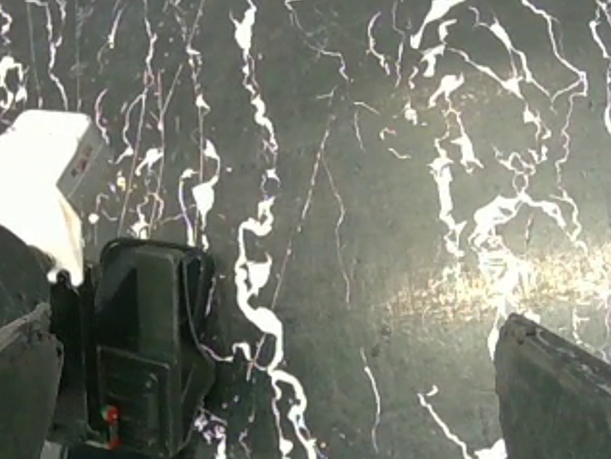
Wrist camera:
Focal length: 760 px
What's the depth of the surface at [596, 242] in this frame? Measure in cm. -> roughly 38.2 centimeters
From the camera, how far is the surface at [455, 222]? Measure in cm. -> roughly 40.8 centimeters
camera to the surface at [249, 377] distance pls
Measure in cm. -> roughly 42.9 centimeters
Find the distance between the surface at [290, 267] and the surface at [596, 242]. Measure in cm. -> roughly 16.4 centimeters
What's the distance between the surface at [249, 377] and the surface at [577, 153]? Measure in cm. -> roughly 21.4 centimeters
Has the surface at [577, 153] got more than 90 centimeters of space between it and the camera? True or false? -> false
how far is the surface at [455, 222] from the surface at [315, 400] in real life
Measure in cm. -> roughly 12.3 centimeters
